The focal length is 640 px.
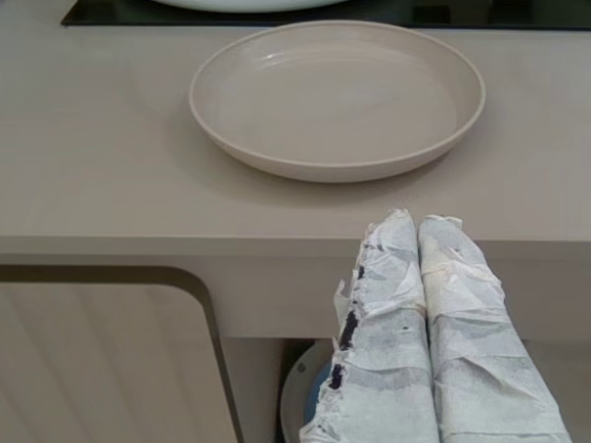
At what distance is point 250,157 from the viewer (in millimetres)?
381

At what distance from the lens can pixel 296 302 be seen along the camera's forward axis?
390 millimetres

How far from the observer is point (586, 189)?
1.216 ft

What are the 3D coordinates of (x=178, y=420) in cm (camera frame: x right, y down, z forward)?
(-8.4, 14.4, 46.4)

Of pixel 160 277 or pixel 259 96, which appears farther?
pixel 259 96

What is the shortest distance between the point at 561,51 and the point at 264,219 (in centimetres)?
29.9

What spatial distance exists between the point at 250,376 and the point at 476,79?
29.9 centimetres

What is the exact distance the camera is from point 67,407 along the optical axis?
462 millimetres

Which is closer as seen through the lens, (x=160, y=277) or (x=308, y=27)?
(x=160, y=277)

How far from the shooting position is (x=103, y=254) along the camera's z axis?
376 mm

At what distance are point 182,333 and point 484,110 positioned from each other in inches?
9.92

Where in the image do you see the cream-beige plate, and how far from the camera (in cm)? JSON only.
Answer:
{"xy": [338, 99], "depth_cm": 45.9}

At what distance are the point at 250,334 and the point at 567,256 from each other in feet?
0.667

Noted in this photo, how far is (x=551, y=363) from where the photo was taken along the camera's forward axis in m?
0.750

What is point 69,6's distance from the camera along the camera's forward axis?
599mm

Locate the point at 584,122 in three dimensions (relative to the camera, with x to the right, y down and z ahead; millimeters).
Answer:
(197, -68, 425)

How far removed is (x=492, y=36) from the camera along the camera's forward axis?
527mm

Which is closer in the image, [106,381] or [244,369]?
[106,381]
